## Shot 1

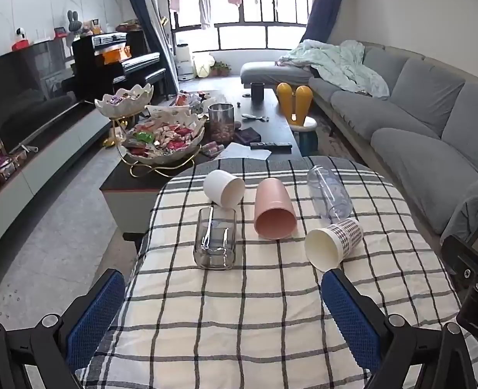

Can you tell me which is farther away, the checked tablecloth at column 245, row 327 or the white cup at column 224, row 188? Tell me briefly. Probably the white cup.
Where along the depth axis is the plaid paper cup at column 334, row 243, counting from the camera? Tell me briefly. 0.331 m or so.
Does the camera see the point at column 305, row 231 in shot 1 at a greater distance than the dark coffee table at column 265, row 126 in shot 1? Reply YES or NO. NO
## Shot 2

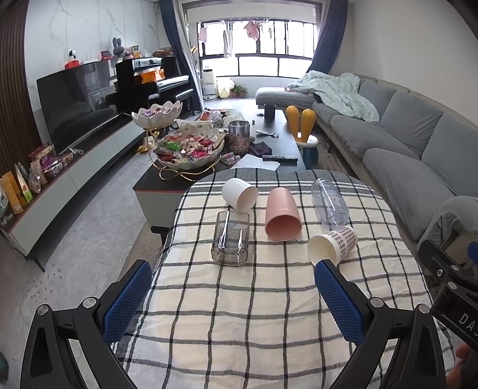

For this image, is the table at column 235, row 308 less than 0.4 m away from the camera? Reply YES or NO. YES
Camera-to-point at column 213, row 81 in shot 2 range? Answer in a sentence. It's about 4.173 m away.
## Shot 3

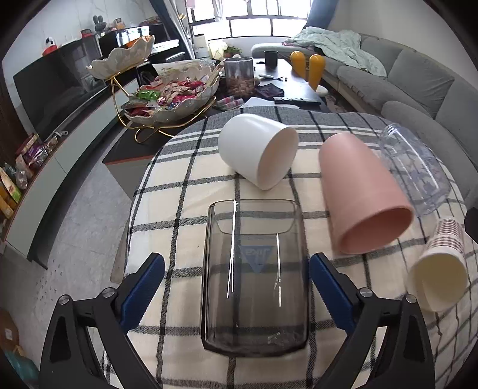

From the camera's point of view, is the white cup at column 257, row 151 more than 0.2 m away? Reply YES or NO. NO
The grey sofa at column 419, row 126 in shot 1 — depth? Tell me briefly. Roughly 1.193 m from the viewpoint.
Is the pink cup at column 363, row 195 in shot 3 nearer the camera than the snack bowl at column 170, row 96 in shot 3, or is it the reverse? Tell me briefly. The pink cup.
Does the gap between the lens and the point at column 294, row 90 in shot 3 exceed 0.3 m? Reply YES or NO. YES
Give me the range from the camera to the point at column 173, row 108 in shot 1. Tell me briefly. About 0.863 m.
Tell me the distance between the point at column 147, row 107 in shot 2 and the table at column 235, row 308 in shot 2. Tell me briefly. Around 2.441 m.
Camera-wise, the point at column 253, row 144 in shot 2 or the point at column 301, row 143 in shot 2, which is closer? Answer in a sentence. Pretty sure it's the point at column 253, row 144 in shot 2.
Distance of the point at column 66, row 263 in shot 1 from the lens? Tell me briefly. Close to 0.944 m.
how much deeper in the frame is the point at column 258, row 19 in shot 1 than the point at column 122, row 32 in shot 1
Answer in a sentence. I'd say 1.383 m.
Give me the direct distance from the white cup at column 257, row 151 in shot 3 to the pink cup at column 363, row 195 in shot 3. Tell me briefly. Roughly 0.092 m.
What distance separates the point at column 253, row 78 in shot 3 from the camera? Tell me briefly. Depth: 0.531 m.
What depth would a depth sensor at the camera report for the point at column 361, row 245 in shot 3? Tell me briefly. Somewhere near 0.138 m.
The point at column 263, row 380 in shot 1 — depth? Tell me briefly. Roughly 0.233 m from the viewpoint.
